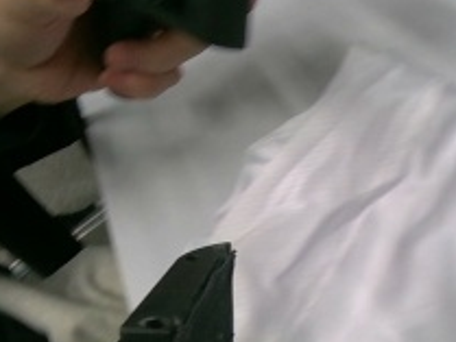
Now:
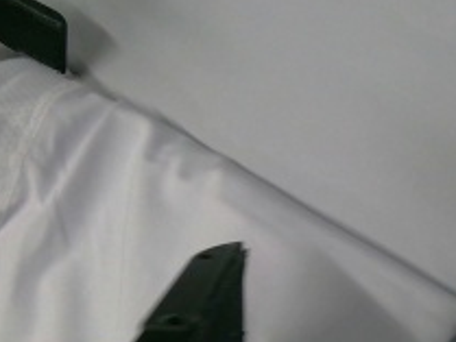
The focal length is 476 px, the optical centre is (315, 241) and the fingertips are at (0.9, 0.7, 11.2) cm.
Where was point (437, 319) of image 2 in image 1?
out of view
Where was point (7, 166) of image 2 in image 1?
[397, 144]
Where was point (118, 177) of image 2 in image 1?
out of view
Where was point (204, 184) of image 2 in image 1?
out of view
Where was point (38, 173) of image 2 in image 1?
[422, 154]
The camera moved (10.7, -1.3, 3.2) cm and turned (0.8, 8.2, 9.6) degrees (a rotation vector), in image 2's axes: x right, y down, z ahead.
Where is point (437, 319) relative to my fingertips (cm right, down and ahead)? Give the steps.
Match in image 1: out of view, so can't triangulate
Depth by eye ≈ 11.2 cm
Right of the camera = (x − centre x) × depth / focal length = (437 − 315) × 11.2 / 476 = 2.9 cm
Down from the camera = (y − centre y) × depth / focal length = (319 − 241) × 11.2 / 476 = 1.8 cm
Offset = (right, down, depth) − fingertips = (2.9, 1.8, 11.2) − (0.9, 0.7, 11.2) = (2.0, 1.1, 0.0) cm
Between the fingers? maybe
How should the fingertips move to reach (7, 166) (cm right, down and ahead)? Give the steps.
Match in image 1: (397, 144)
Lens distortion: small
Without the rotation = (397, 144) rotated by (-0.8, -8.2, -9.6) degrees = (312, 146)
Shift in x = 312 − 7 = 305 px
Pixels from centre = 312 − 315 = -3 px
Depth = (focal length × move right − pixels from centre × move ahead) / shift = (476 × 10.7 − (-3) × 3.2) / 305 = (5093.2 − (-9.6)) / 305 = 5102.8 / 305 = 16.7 cm
Right of the camera = (x − centre x) × depth / focal length = (7 − 315) × 16.7 / 476 = -10.8 cm
Down from the camera = (y − centre y) × depth / focal length = (166 − 241) × 16.7 / 476 = -2.6 cm
Offset = (right, down, depth) − fingertips = (-10.8, -2.6, 16.7) − (0.9, 0.7, 11.2) = (-11.7, -3.3, 5.5) cm
Between the fingers? no
